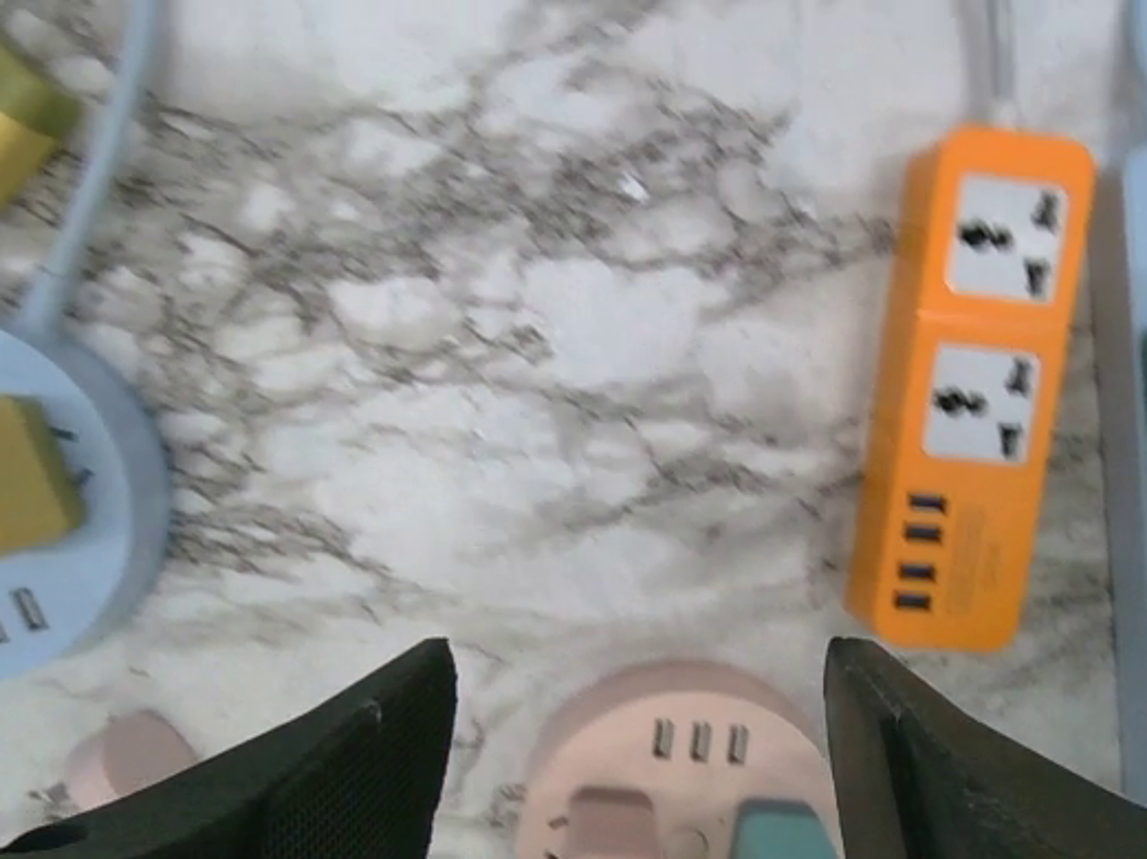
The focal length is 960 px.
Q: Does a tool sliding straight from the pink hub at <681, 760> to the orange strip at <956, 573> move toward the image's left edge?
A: no
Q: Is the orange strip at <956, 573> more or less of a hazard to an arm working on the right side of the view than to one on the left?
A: more
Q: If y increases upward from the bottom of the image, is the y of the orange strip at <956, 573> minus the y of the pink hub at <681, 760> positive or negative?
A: positive
